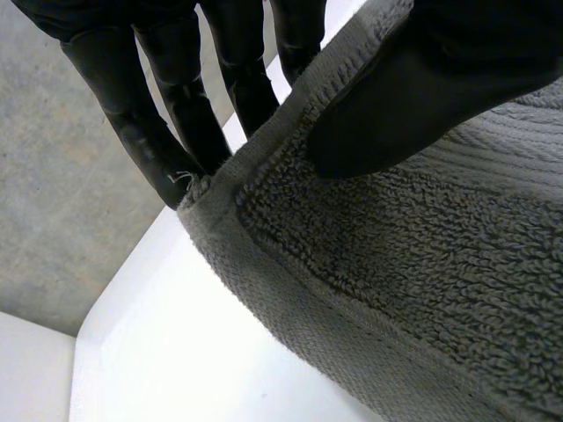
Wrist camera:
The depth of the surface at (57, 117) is 19 inches.
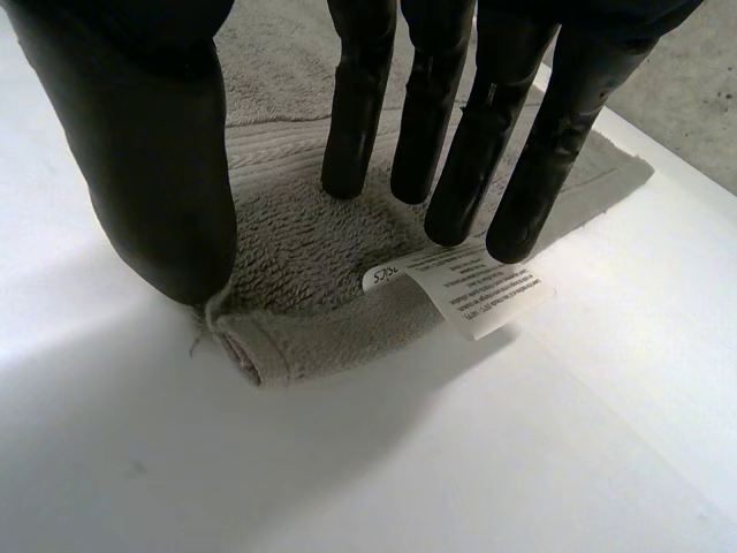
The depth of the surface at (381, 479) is 4 inches.
